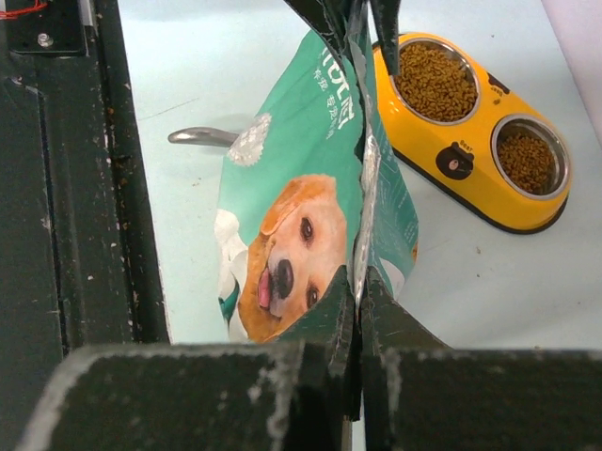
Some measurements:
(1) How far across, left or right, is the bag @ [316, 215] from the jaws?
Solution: Left by 0.9 inches.
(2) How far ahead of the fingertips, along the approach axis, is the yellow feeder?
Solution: About 13.4 inches.
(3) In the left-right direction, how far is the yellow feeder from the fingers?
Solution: Right by 4.7 inches.
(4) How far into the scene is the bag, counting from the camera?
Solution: About 8.4 inches.
